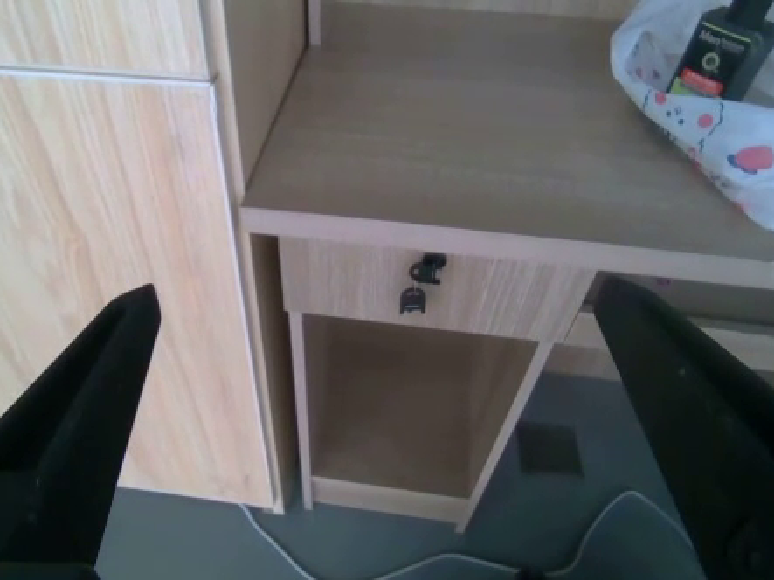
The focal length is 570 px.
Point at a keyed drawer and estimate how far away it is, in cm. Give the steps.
Position in the image: (502, 297)
Edge pixels: (282, 273), (578, 306)
Size in pixels = sqrt((578 - 282)**2 + (306 - 273)**2) = 298 px
Physical size ~ 28.9 cm
Depth = focal length * physical size / size in pixels = 570 * 28.9 / 298 = 55.3 cm
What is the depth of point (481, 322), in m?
0.576
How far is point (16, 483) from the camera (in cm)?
7.9
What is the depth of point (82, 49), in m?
0.405
